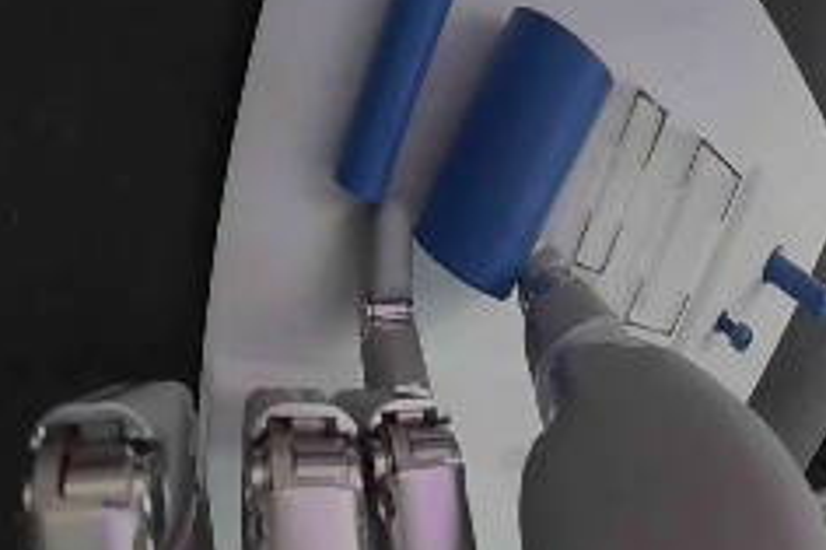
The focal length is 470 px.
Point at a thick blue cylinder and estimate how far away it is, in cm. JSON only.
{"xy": [544, 89], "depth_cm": 11.0}
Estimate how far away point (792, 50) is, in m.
0.203
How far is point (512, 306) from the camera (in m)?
0.176
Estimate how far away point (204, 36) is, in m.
0.095
